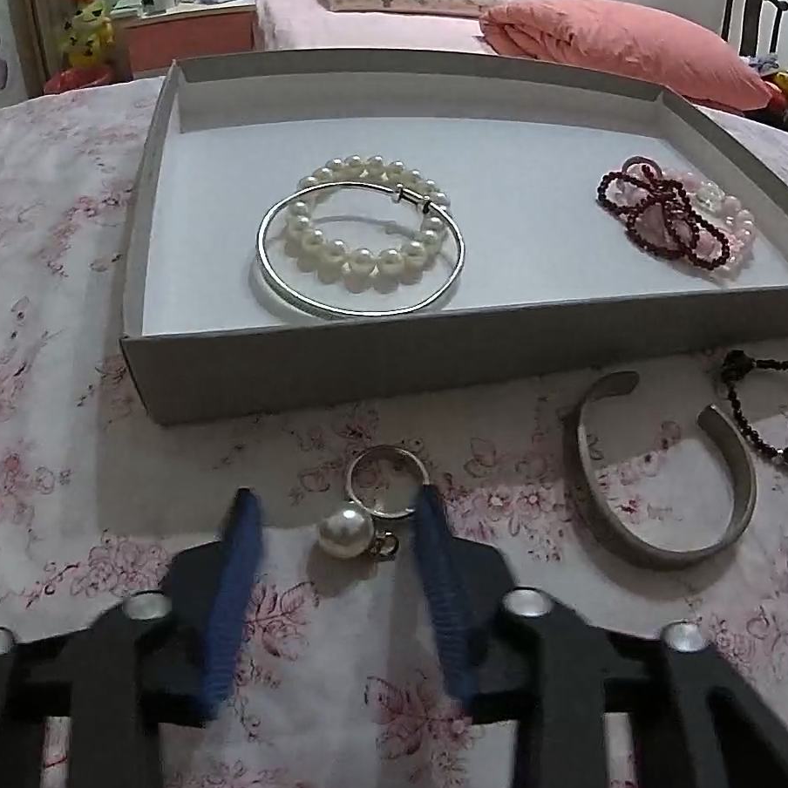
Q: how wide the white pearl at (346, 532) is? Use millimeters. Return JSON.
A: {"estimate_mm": 13}
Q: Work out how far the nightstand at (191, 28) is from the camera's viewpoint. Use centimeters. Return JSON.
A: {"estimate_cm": 152.5}
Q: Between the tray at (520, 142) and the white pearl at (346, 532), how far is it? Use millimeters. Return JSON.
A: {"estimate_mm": 237}
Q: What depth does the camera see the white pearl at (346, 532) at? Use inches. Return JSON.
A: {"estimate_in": 4.7}
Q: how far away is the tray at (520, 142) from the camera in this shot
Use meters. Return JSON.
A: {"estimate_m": 0.263}
